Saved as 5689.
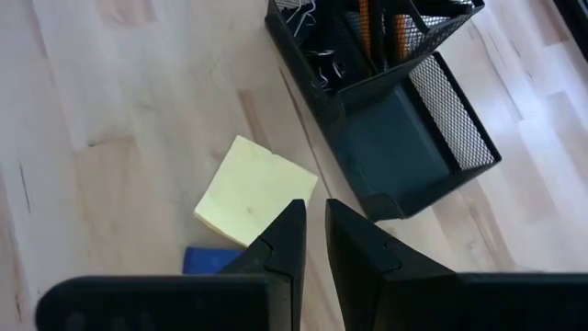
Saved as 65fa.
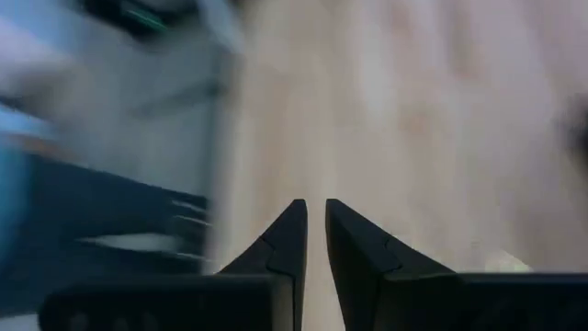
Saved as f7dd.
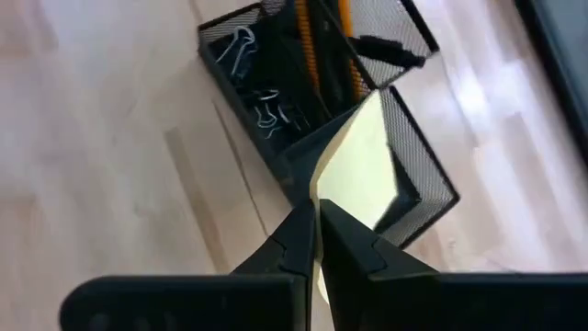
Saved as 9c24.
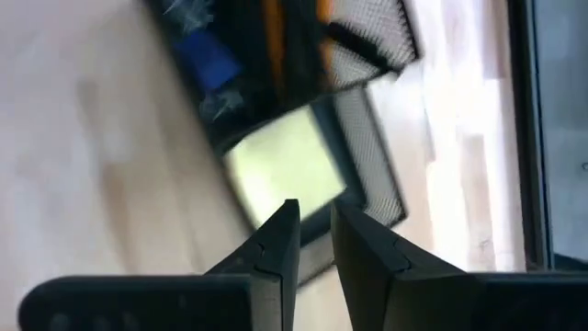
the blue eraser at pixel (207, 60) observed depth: 195 mm
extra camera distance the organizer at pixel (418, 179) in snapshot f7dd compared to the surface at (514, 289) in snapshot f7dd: 242 mm
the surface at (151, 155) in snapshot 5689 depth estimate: 231 mm
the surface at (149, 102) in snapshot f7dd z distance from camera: 223 mm
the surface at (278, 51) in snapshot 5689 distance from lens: 273 mm
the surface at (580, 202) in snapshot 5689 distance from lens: 302 mm
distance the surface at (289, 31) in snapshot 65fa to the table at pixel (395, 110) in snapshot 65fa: 205 mm
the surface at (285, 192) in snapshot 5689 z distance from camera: 244 mm
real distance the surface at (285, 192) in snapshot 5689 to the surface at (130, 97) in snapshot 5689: 145 mm
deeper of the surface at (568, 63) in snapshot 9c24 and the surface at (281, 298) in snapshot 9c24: the surface at (568, 63) in snapshot 9c24
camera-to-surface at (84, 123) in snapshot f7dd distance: 209 mm
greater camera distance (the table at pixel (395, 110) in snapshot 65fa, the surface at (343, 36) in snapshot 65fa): the surface at (343, 36) in snapshot 65fa
